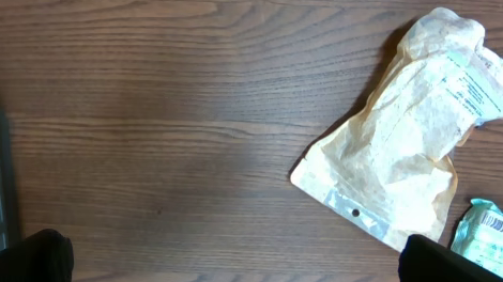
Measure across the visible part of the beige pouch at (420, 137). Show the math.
Real size ≈ 21.0 cm
Edges: (345, 217), (498, 56)
Apparent size = √((498 - 345)² + (217 - 56)²) = 222 px
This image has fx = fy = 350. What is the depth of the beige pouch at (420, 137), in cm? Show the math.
Depth = focal length · real size / apparent size = 350 · 21.0 / 222 = 33.1 cm
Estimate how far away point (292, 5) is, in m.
0.361
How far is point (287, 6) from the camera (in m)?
0.361
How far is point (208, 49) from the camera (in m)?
0.360
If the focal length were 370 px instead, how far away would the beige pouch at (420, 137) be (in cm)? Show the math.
Depth = focal length · real size / apparent size = 370 · 21.0 / 222 = 35.0 cm
